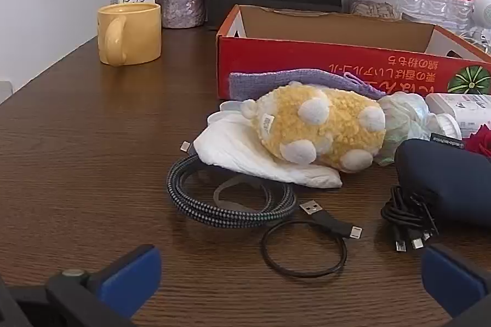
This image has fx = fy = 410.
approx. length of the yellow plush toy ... 10.6 centimeters
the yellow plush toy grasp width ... 5.4 centimeters
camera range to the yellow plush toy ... 27.3 centimeters
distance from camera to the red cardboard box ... 41.6 centimeters
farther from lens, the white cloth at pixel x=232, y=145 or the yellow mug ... the yellow mug
